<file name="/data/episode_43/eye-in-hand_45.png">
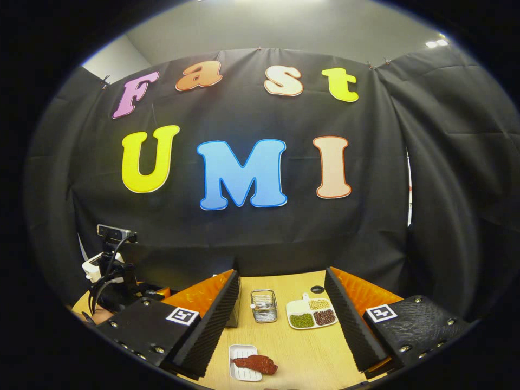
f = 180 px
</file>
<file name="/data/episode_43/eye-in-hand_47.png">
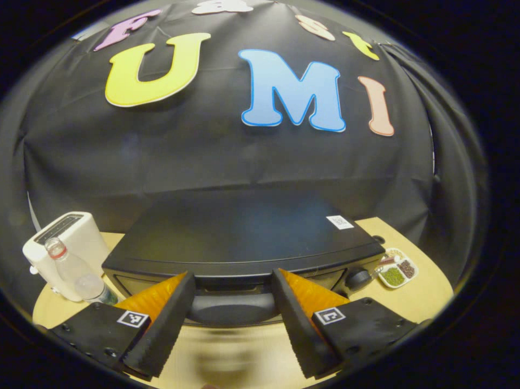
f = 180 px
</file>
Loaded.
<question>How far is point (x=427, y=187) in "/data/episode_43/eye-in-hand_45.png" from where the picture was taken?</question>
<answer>Approximately 0.495 m</answer>
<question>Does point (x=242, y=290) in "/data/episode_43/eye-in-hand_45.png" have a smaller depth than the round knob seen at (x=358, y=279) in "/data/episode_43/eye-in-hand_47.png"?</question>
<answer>No</answer>
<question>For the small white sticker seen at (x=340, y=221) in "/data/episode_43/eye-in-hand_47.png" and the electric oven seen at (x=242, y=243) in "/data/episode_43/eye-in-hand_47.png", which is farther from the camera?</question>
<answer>The small white sticker</answer>
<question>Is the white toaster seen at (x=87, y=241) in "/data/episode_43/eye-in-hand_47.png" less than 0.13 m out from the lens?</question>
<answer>No</answer>
